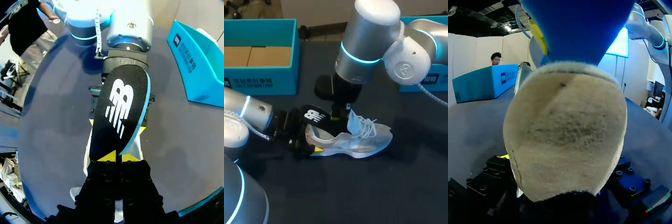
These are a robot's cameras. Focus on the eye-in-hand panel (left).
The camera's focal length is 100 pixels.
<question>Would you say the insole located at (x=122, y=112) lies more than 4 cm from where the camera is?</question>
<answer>yes</answer>
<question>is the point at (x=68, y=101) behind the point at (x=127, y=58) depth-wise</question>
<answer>yes</answer>
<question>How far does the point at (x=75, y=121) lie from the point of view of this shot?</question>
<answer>26.0 cm</answer>
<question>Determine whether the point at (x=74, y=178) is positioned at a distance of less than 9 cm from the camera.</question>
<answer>no</answer>
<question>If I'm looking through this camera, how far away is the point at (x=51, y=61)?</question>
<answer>35.0 cm</answer>
